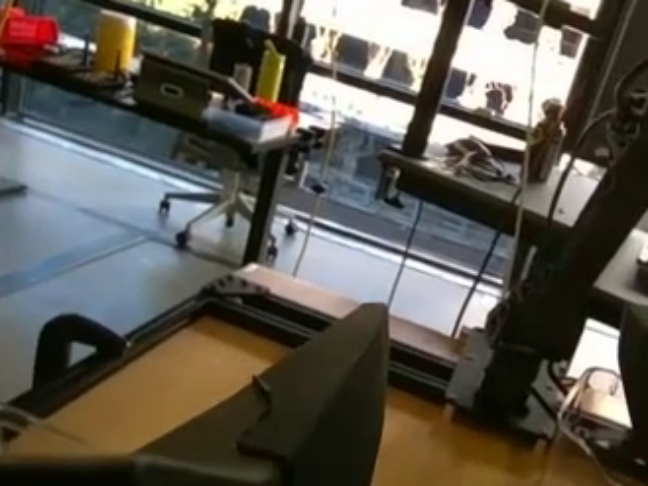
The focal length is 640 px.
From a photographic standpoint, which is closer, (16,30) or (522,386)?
(522,386)

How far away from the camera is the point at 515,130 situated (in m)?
3.010

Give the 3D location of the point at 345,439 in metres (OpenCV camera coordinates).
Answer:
(0.003, 0.024, 0.080)

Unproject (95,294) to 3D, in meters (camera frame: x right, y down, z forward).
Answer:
(-0.806, 0.183, 2.509)

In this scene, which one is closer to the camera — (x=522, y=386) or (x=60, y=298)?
(x=522, y=386)

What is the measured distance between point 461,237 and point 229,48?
1.414 meters

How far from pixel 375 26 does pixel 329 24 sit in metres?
0.245

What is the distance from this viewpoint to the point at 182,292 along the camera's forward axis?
2.646 m

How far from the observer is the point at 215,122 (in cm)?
197.4

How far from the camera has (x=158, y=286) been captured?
2.646 m

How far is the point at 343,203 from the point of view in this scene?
3432 millimetres

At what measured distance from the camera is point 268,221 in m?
2.453

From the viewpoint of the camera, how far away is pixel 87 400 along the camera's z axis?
61.0 cm

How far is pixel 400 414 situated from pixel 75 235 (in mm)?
2514

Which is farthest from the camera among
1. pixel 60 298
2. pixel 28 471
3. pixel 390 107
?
pixel 390 107

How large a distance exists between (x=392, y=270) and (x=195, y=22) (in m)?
1.756

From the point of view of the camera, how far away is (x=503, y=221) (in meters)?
1.088

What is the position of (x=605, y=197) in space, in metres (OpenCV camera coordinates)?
(0.246, -0.039, 0.523)

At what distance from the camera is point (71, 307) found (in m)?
2.379

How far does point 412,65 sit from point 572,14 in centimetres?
221.4

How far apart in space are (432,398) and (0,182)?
3015mm

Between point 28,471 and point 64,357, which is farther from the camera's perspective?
point 64,357

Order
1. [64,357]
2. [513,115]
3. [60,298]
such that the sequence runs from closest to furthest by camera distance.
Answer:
[64,357], [60,298], [513,115]
